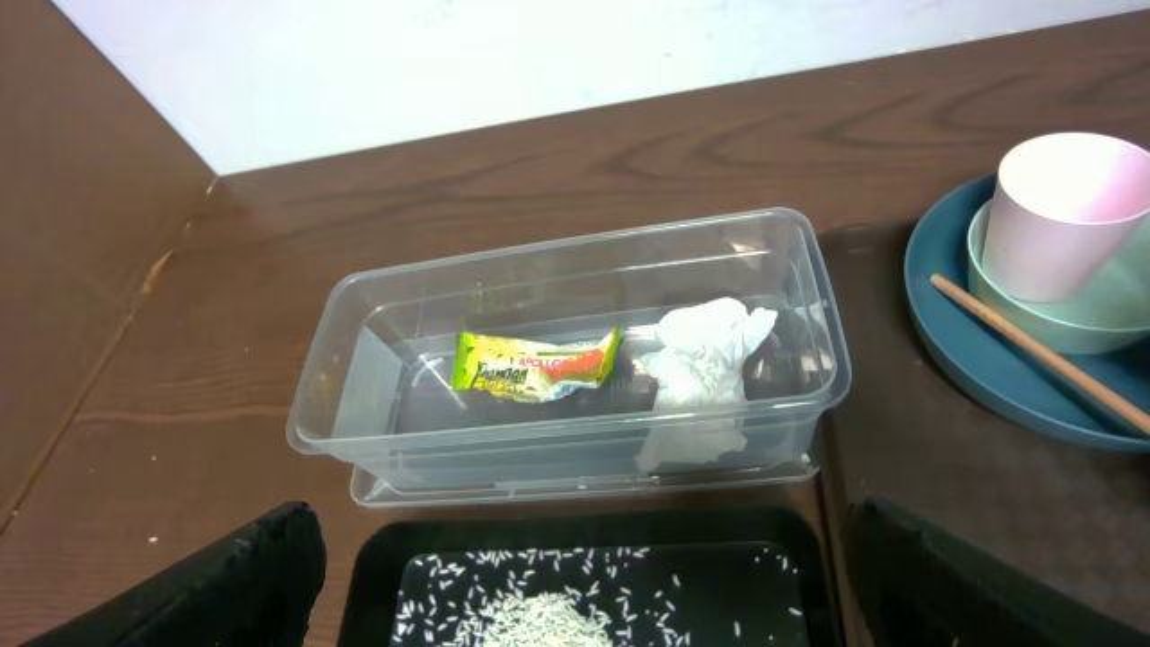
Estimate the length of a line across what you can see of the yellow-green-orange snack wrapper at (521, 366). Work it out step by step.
Real size ≈ 12.1 cm
Edges: (453, 368), (611, 365)
Size in the image = √((611 − 453)² + (368 − 365)²) = 158 px
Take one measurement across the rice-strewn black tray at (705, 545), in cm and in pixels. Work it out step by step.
Real size ≈ 28.2 cm
Edges: (353, 576), (823, 576)
Size in the image = 823 − 353 = 470 px
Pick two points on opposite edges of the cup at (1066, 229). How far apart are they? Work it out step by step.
Real size ≈ 9.7 cm
Edges: (1055, 299), (1082, 134)
Size in the image = √((1082 − 1055)² + (299 − 134)²) = 167 px
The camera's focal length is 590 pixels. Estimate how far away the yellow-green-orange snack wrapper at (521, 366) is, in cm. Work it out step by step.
Depth = focal length × real size ÷ size in the image = 590 × 12.1 ÷ 158 = 45.2 cm
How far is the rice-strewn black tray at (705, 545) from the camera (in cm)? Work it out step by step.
Depth = focal length × real size ÷ size in the image = 590 × 28.2 ÷ 470 = 35.4 cm
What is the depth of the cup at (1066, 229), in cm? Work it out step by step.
Depth = focal length × real size ÷ size in the image = 590 × 9.7 ÷ 167 = 34.3 cm
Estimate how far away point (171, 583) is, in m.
0.066
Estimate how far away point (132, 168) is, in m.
0.634
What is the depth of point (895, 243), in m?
0.439
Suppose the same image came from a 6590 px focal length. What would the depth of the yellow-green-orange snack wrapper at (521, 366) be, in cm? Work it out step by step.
Depth = focal length × real size ÷ size in the image = 6590 × 12.1 ÷ 158 = 504.7 cm
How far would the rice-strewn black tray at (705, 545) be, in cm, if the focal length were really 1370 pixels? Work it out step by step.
Depth = focal length × real size ÷ size in the image = 1370 × 28.2 ÷ 470 = 82.2 cm
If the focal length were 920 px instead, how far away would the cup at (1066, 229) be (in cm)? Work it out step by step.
Depth = focal length × real size ÷ size in the image = 920 × 9.7 ÷ 167 = 53.4 cm
